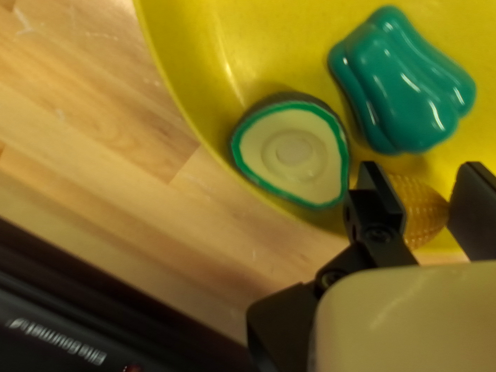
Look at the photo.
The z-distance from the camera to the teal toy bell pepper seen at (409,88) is 14.0 centimeters.
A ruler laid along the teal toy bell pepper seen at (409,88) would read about 5.6 centimeters.
